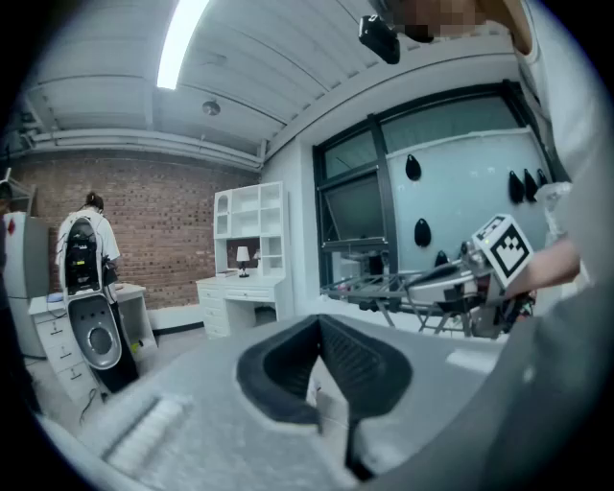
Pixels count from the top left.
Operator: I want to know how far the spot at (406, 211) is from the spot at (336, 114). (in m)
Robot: 1.328 m
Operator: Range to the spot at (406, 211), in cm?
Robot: 123.2 cm
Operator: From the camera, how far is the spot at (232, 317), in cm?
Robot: 137.3 cm
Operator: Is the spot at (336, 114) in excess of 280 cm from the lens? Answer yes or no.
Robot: No
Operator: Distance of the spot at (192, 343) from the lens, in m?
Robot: 1.165 m
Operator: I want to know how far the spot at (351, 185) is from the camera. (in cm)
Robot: 165.7 cm
